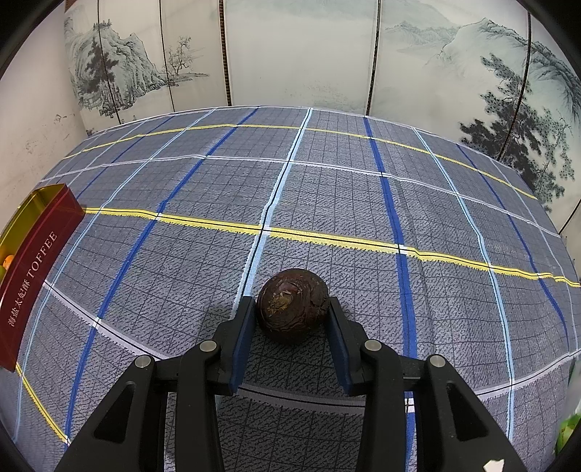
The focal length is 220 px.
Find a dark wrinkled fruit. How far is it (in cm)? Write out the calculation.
Pixel: (293, 300)
Opposite edges: (264, 332), (319, 277)
Size in the image = sqrt((319 - 264)^2 + (332 - 277)^2) = 78 px
Real size: about 3.9 cm
Distance = focal length * real size / size in the image = 220 * 3.9 / 78 = 11.0 cm
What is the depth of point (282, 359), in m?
0.108
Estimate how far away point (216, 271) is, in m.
0.143
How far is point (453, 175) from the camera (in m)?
0.237
